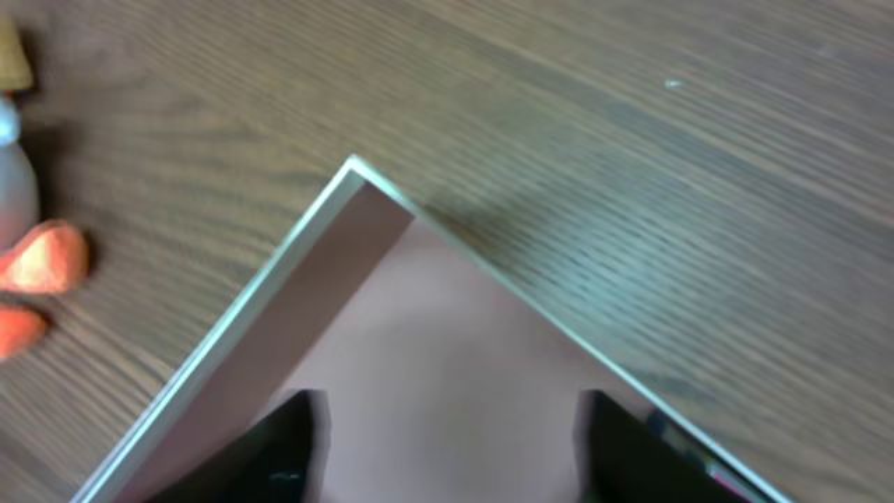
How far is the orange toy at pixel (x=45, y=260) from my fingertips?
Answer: 21cm.
